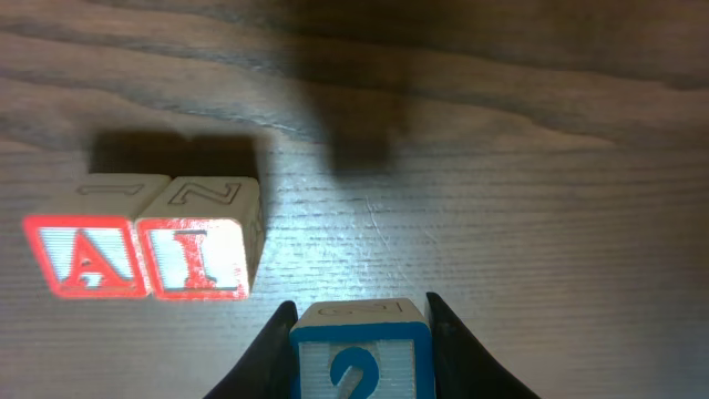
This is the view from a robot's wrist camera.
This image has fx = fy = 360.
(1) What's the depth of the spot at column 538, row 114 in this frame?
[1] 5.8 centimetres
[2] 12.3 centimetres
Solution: [2]
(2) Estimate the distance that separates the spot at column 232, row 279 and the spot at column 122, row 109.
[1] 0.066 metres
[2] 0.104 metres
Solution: [1]
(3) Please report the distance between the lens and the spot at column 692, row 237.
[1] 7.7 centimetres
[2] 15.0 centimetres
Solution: [2]
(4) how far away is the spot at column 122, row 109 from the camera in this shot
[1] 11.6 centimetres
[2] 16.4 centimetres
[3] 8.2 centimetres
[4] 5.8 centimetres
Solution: [1]
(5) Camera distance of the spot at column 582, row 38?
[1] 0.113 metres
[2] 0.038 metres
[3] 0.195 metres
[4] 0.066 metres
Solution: [1]
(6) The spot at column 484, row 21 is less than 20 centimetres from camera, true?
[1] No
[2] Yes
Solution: [2]
